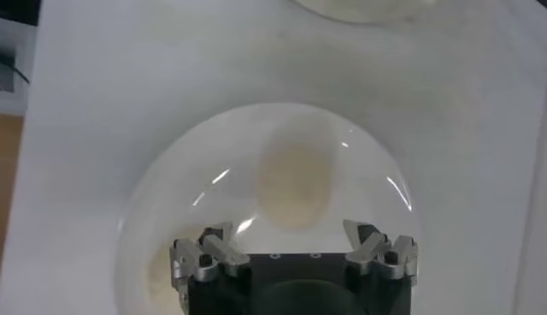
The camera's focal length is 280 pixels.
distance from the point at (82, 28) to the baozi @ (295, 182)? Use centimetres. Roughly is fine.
~25 cm
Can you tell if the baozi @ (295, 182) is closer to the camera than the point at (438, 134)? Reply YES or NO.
YES
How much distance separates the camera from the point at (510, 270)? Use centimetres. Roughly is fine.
Maybe 37 cm.
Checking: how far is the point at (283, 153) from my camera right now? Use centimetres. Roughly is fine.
The camera is 29 cm from the point at (283, 153).
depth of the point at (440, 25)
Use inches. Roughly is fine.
About 13 in from the camera.
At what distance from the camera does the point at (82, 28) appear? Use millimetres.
Maybe 255 mm.
